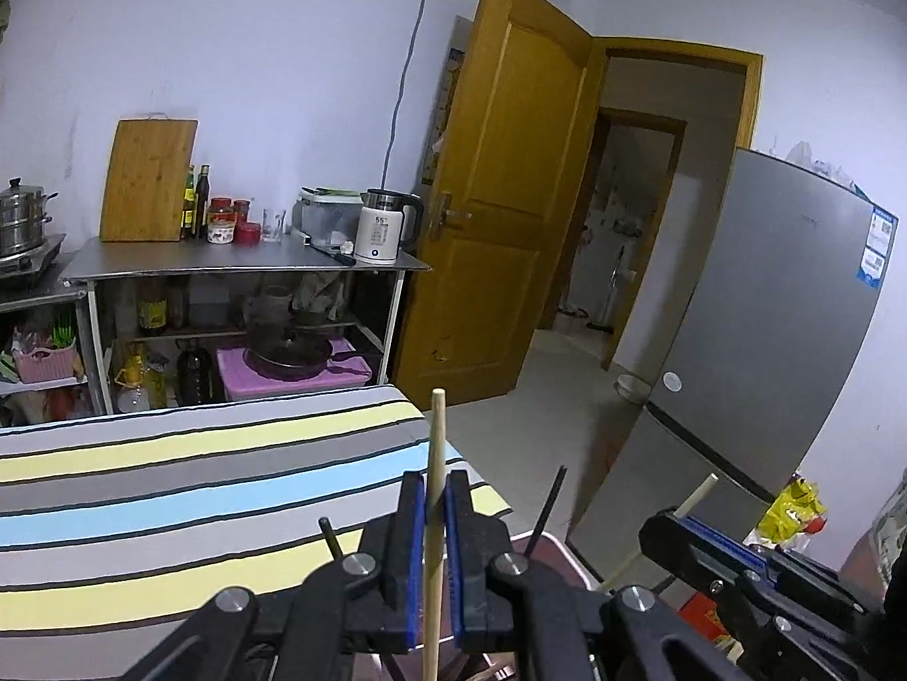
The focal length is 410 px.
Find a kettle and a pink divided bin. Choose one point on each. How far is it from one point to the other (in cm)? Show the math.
Kettle: pixel (391, 217), depth ≈ 119.5 cm
Pink divided bin: pixel (243, 383), depth ≈ 121.5 cm
Offset in the image plane ≈ 69.4 cm
Depth offset = 121.5 − 119.5 = 2.0 cm
Distance = √(offset in the image plane² + depth offset²) = √(69.4² + 2.0²) = 69.4 cm
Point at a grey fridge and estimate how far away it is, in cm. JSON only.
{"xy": [776, 320], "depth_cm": 70.5}
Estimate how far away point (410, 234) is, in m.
1.272
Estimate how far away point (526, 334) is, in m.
2.058
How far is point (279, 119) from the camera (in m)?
1.201
